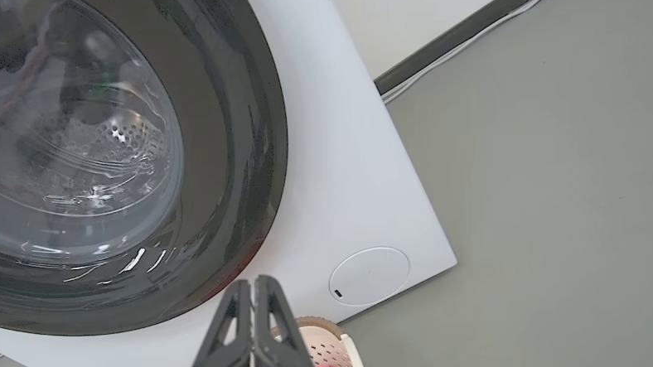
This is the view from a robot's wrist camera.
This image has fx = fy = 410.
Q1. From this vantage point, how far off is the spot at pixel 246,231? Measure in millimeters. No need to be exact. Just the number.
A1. 463

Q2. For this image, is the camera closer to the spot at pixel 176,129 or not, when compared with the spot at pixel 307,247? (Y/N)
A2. Y.

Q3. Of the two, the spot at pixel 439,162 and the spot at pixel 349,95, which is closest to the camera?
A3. spot at pixel 349,95

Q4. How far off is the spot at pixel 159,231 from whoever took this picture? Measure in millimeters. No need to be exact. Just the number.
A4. 471

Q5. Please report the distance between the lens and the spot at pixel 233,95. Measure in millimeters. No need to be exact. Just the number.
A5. 379

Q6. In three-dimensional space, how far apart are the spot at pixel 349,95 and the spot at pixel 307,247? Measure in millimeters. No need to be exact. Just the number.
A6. 209

